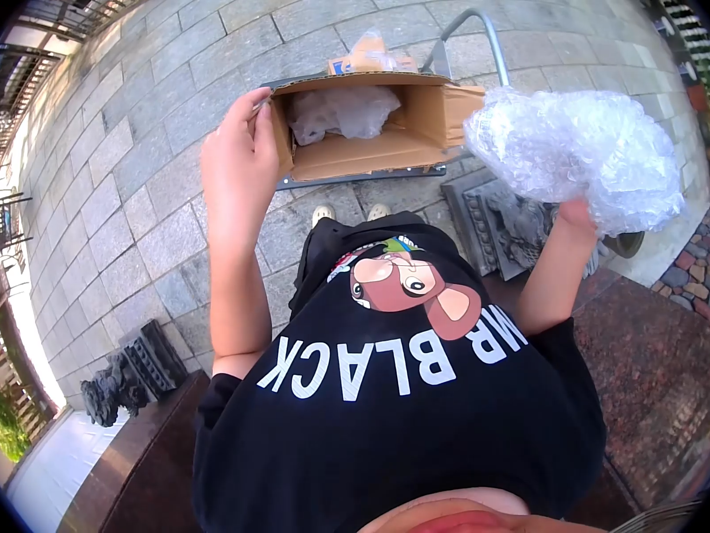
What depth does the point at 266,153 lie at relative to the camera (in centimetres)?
22.3

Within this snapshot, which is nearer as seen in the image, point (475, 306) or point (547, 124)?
point (547, 124)

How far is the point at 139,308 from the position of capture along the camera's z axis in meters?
1.622

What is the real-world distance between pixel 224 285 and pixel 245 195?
0.104 metres

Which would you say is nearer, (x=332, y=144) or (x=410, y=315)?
(x=410, y=315)

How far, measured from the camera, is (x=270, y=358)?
0.248m

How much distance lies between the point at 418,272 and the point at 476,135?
0.614ft

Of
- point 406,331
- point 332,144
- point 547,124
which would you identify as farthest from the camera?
point 332,144

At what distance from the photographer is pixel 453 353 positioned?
0.701ft

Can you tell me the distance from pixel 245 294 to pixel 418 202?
1302 millimetres

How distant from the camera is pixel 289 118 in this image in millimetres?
360

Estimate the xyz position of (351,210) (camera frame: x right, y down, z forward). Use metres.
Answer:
(-0.017, -0.299, 1.442)

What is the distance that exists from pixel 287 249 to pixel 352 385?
4.533 feet

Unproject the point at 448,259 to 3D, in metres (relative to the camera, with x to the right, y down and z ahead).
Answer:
(0.151, -0.011, 0.428)

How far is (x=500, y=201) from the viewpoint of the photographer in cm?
95.9

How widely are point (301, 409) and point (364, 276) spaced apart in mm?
176

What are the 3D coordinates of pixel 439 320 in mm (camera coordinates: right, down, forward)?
(80, 51, 249)

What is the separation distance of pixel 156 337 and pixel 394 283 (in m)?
2.025

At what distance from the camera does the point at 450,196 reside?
4.433 feet

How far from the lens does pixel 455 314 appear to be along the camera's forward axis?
0.820ft

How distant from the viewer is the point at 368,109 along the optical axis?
36.5 cm

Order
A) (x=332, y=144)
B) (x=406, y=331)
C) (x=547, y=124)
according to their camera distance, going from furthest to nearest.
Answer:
(x=332, y=144) > (x=406, y=331) > (x=547, y=124)
